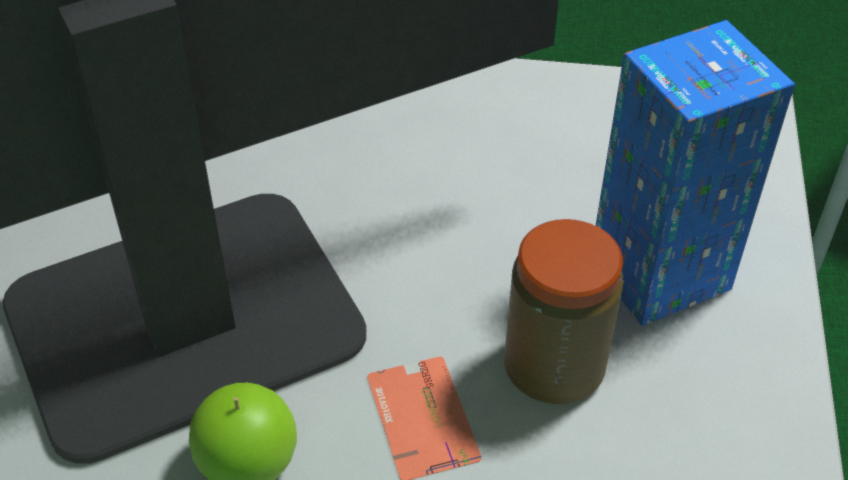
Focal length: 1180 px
Need the camera-distance difference: pixel 303,229 minus the box located at 689,164. Answer in centimeters. Format: JSON
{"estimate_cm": 15.8}
Find the distance between the jar located at 562,310 and the camera. Answer in centimeters. Format: JSON
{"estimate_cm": 70.7}
Range to the monitor located at 143,148? Answer in centimeters. Format: JSON
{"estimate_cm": 66.3}
Tell me how far into the scene the card located at 423,418 sits, measured from the camera. Answer in centimeters. Format: JSON
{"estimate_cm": 77.1}
